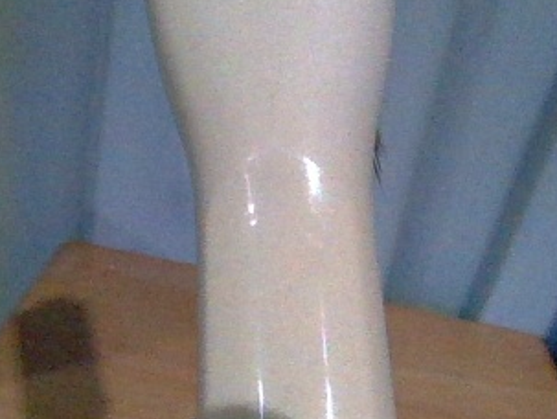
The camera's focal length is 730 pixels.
### Pixel (8, 6) and the cream brush handle at (276, 113): which one is nearer to the camera?
The cream brush handle at (276, 113)

### Pixel (372, 381) and pixel (504, 181): which one is nearer to the camera?
Pixel (372, 381)

### Pixel (230, 368) and pixel (89, 373): which one is nearer to the camera?
Pixel (230, 368)

### Pixel (208, 67) and pixel (118, 195): which one is nearer to the camera?
Pixel (208, 67)

### How distant is pixel (504, 181) from the cream brush handle at (276, 113)? [inches]
24.3 inches

